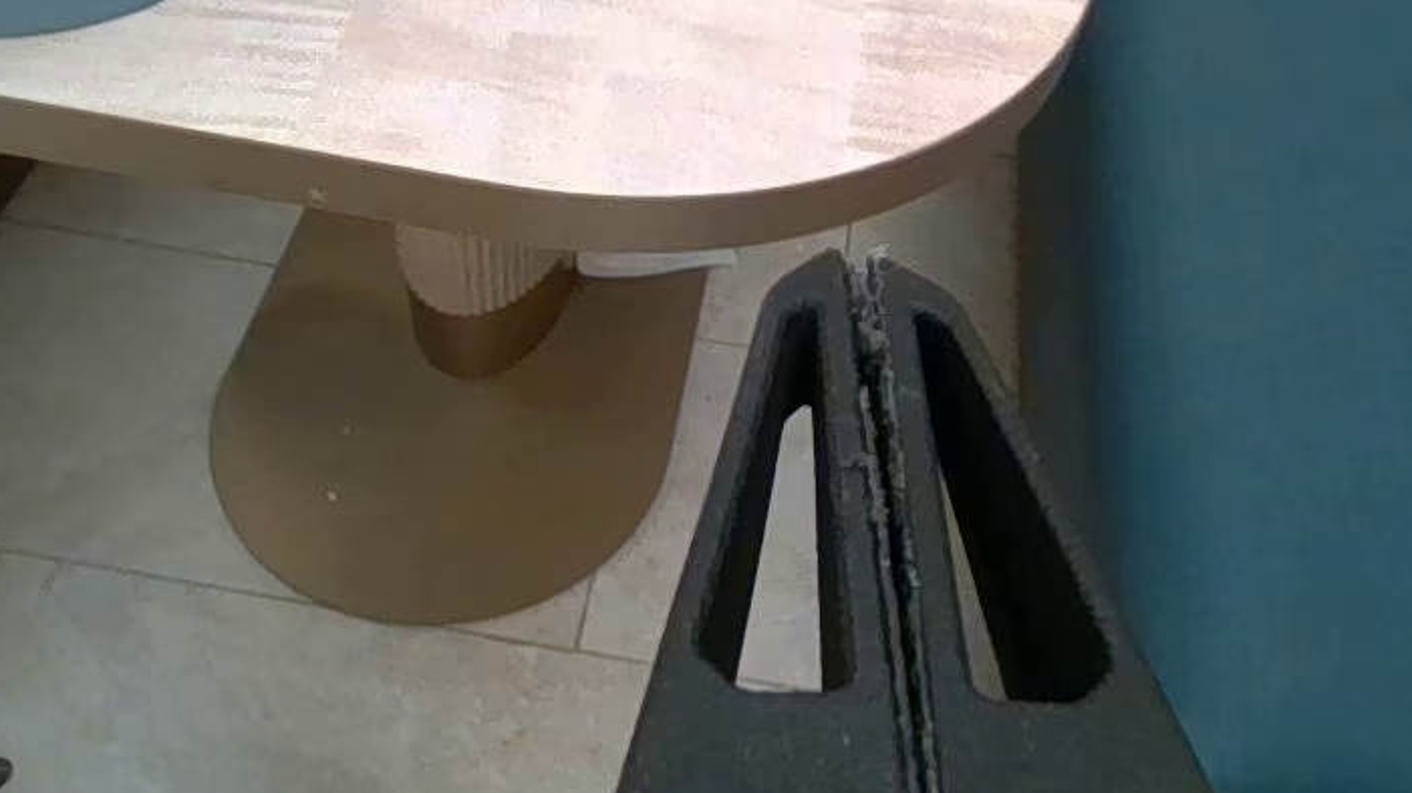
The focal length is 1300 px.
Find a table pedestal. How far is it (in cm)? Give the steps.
Pixel: (432, 492)
Endpoints: (218, 395), (666, 465)
Size in pixels = sqrt((666 - 218)^2 + (465 - 395)^2) = 453 px
Real size ≈ 38.6 cm
Depth = focal length * real size / size in pixels = 1300 * 38.6 / 453 = 110.8 cm
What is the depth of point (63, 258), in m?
1.179
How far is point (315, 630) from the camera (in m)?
1.000
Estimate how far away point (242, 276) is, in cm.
118.3
